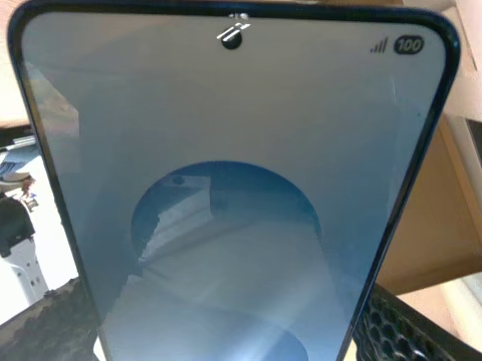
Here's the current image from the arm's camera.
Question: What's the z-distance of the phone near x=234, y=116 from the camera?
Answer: 6.0 centimeters.

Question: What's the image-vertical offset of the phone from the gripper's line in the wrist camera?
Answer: Up 5.6 centimeters.

